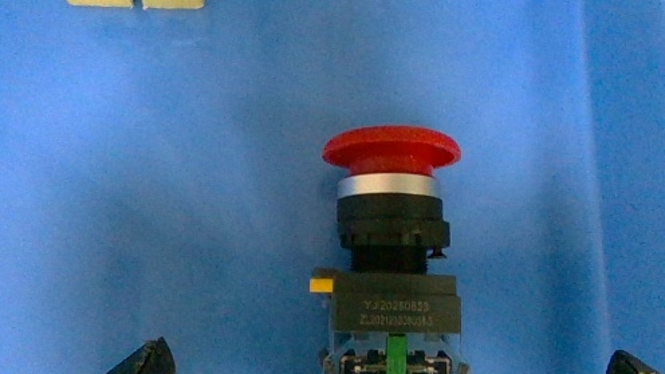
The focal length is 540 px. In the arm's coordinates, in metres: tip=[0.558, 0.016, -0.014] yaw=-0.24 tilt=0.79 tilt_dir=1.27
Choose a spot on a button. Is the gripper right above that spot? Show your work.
Button: at (390, 291)
Where the gripper would land: (360, 352)
Error right in the picture ≈ 0.008 m
Error up in the picture ≈ 0.015 m
Picture right, in the arm's axes = (cos(yaw), sin(yaw)) = (cos(-0.24), sin(-0.24)) = (0.971, -0.238)
Picture up, in the arm's axes = (-sin(yaw), cos(yaw)) = (0.238, 0.971)
Move = error right × picture right + error up × picture up = 0.008 × (0.971, -0.238) + 0.015 × (0.238, 0.971) = (0.011, 0.013) m
Target = tip + move = (0.558, 0.016) + (0.011, 0.013) = (0.569, 0.029) m
Distance to move = √(0.011² + 0.013²) = 0.017 m
Lined up (within 0.02 m)? 0.017 < 0.02, so yes
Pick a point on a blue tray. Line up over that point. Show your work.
Blue tray: at (66, 237)
Where the gripper would land: (360, 352)
Error right in the picture ≈ -0.084 m
Error up in the picture ≈ 0.033 m
Picture right, in the arm's axes = (cos(yaw), sin(yaw)) = (cos(-0.24), sin(-0.24)) = (0.971, -0.238)
Picture up, in the arm's axes = (-sin(yaw), cos(yaw)) = (0.238, 0.971)
Move = error right × picture right + error up × picture up = -0.084 × (0.971, -0.238) + 0.033 × (0.238, 0.971) = (-0.074, 0.052) m
Target = tip + move = (0.558, 0.016) + (-0.074, 0.052) = (0.484, 0.068) m
Distance to move = √((-0.074)² + 0.052²) = 0.090 m
Lined up before moving (within 0.02 m)? 0.090 ≥ 0.02, so no
